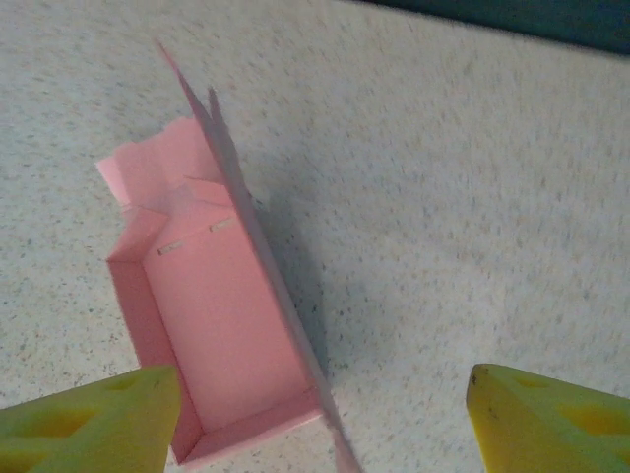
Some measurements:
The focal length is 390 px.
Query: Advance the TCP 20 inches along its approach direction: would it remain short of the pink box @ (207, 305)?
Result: no
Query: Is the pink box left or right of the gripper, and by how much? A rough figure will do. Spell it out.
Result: left: three inches
